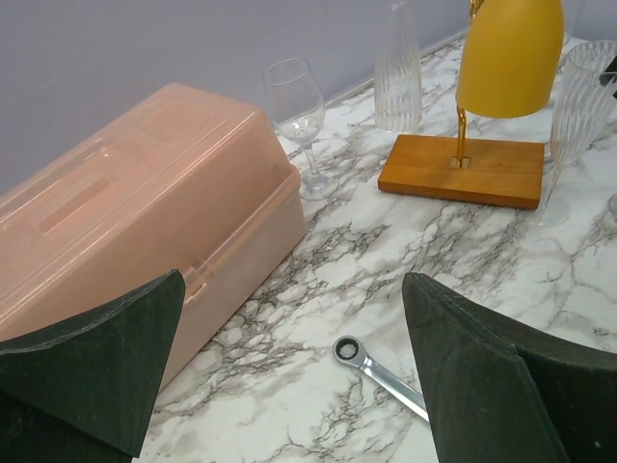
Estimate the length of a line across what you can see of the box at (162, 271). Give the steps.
True size ≈ 27.1 cm
Endpoints: (77, 147), (209, 339)
Size in the image = √((209 - 77)² + (339 - 147)²) = 233 px
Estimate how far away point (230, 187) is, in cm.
40.2
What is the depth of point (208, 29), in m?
0.593
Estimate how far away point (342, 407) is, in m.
0.390
